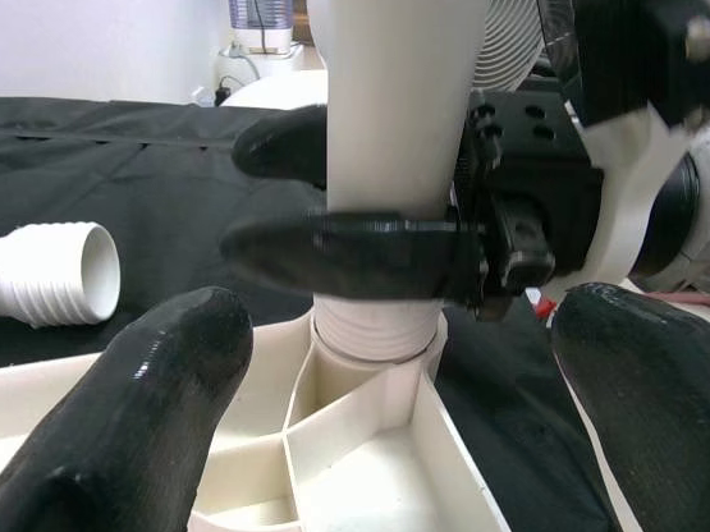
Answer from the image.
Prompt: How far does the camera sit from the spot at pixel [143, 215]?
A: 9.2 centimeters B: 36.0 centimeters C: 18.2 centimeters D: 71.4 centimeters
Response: B

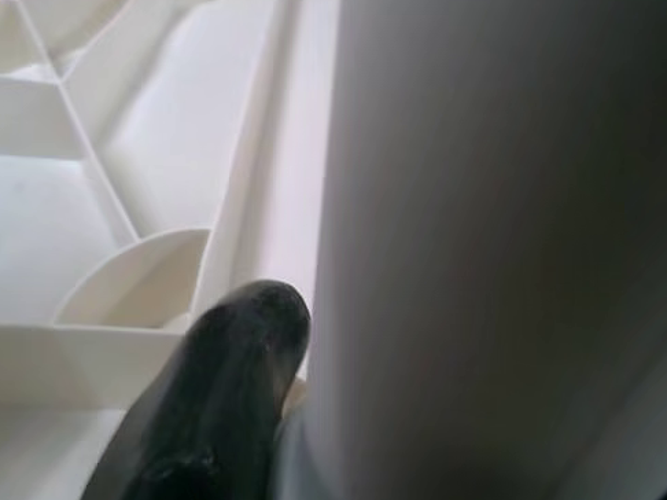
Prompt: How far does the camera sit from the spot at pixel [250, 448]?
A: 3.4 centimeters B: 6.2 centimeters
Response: B

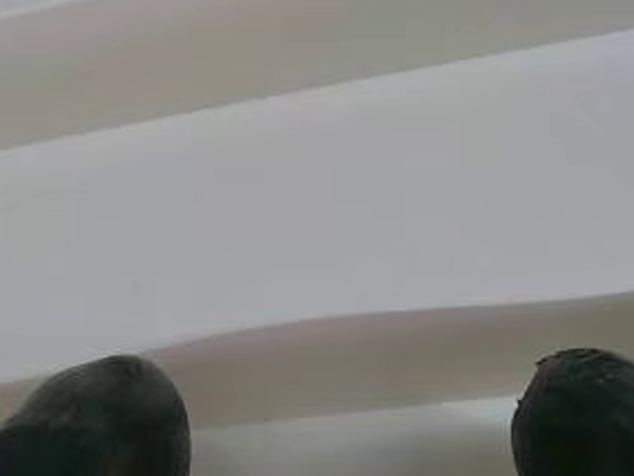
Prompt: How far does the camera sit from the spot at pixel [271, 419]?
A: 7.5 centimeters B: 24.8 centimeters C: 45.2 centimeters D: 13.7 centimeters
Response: D

